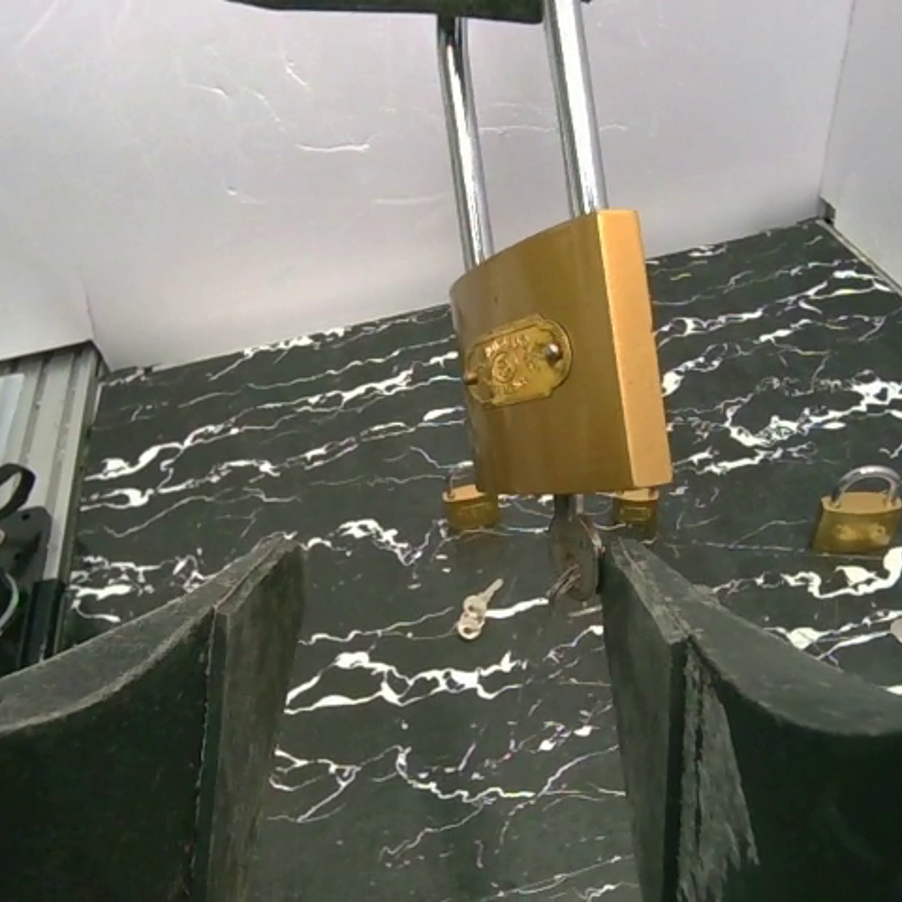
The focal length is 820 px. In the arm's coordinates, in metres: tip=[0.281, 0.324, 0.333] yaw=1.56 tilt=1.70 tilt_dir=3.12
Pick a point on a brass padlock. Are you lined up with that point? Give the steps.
Brass padlock: pixel (857, 521)
Spot straight below the gripper: below the image
Offset right in the image ≈ 0.214 m
Offset up in the image ≈ 0.244 m
Image right, in the arm's axes = (cos(yaw), sin(yaw)) = (cos(1.56), sin(1.56)) = (0.011, 1.000)
Image up, in the arm's axes = (-sin(yaw), cos(yaw)) = (-1.000, 0.011)
Move = offset right × image right + offset up × image up = 0.214 × (0.011, 1.000) + 0.244 × (-1.000, 0.011) = (-0.242, 0.217) m
Goal = tip + move = (0.281, 0.324) + (-0.242, 0.217) = (0.039, 0.541) m
Length of the move = √((-0.242)² + 0.217²) = 0.325 m
Lined up (within 0.02 m)? 0.325 ≥ 0.02, so no
